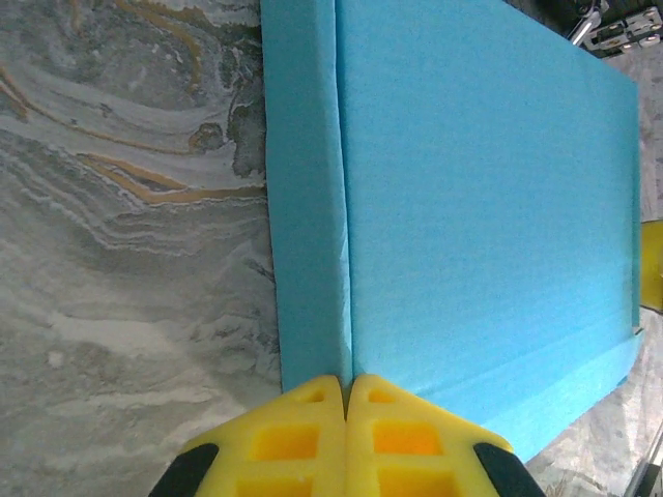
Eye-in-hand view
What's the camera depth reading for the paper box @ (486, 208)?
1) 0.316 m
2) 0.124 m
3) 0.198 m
2) 0.124 m

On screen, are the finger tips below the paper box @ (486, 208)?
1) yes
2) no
1) yes

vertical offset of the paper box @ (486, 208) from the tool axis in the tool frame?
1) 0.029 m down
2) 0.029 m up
2) 0.029 m up

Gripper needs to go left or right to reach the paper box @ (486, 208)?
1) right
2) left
1) right

